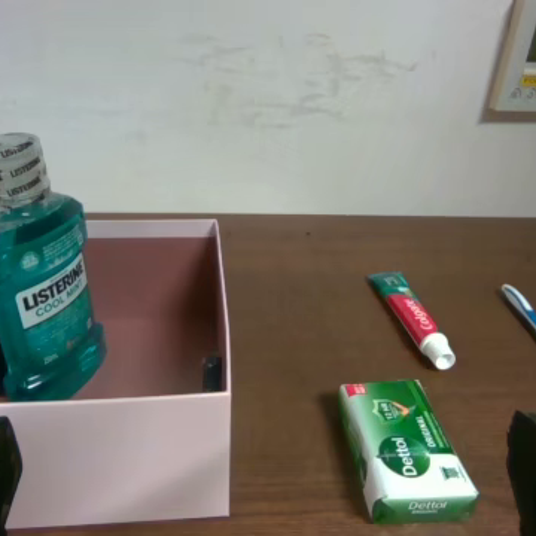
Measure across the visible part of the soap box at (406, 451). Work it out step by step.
Real size ≈ 5.5 cm
Endpoints: (357, 465), (447, 440)
Size in the image = √((447 - 357)² + (465 - 440)²) = 93 px
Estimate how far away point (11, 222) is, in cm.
26.0
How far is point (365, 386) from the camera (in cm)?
31.7
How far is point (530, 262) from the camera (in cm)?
54.1
